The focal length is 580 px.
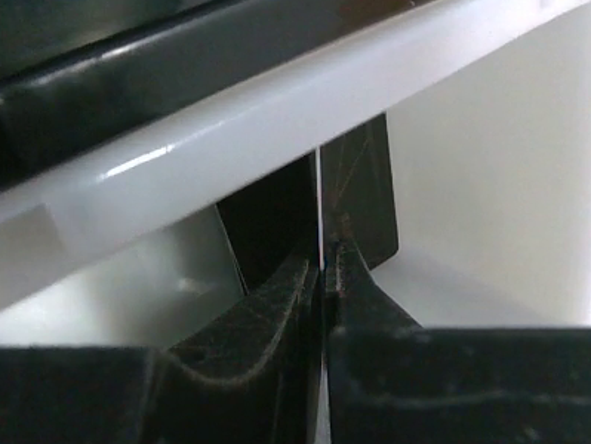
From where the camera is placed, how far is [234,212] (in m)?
0.160

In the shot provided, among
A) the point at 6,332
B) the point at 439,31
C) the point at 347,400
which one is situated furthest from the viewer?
the point at 6,332

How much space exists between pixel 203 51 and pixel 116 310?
0.356 feet

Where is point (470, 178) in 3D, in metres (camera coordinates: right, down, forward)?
(0.050, -0.012, 0.162)

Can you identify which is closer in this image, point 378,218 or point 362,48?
point 362,48

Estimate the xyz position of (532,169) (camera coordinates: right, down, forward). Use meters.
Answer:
(0.060, -0.013, 0.142)

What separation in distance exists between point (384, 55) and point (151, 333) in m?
0.115

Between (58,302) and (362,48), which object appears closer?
(362,48)

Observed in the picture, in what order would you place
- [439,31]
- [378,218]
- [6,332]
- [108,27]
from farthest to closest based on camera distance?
1. [378,218]
2. [6,332]
3. [439,31]
4. [108,27]

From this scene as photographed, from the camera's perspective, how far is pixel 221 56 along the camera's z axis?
6.4cm

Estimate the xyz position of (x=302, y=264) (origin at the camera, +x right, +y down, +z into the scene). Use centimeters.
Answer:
(0.2, 0.8, 12.1)

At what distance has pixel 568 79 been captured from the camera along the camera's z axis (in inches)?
4.82

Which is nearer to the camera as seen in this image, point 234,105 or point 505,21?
point 234,105

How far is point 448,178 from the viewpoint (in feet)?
0.558

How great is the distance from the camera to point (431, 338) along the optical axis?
0.110ft

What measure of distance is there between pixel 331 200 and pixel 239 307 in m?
0.087

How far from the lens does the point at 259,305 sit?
3.87 inches

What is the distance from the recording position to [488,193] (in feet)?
0.522

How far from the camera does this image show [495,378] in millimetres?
32

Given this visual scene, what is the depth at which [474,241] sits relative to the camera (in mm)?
173

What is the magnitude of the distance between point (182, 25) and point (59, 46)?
12 mm

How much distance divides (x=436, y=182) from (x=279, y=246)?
0.052 m
